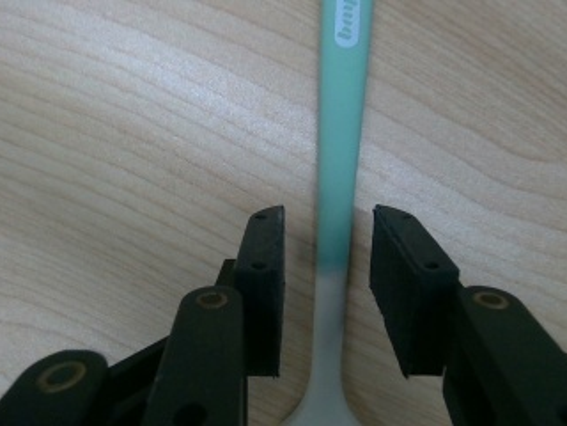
Query: What's the distance to the spot at x=0, y=290 from the camera position in centimeters?
Result: 12.1
Query: How far into the scene is the spot at x=463, y=197, counting from the camera in centimeters?
Result: 11.8
Query: What's nearer the camera in this picture, the spot at x=516, y=309 or the spoon at x=337, y=160?
Result: spot at x=516, y=309
Query: How far back from the lens is the spot at x=268, y=295 in centimeters?
Result: 7.3
Query: distance from camera to the spot at x=167, y=155 in centimeters?
Result: 11.9
Query: distance from camera to the spot at x=48, y=82 in centimeters?
Result: 12.0
